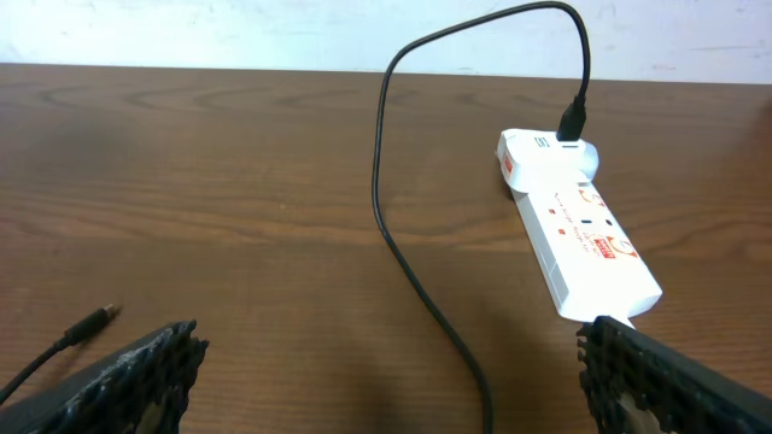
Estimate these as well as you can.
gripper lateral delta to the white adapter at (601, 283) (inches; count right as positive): +5.2
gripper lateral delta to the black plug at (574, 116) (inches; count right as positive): +5.7
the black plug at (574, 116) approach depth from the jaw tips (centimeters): 23.0
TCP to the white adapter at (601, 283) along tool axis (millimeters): 126
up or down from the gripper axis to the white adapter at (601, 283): down
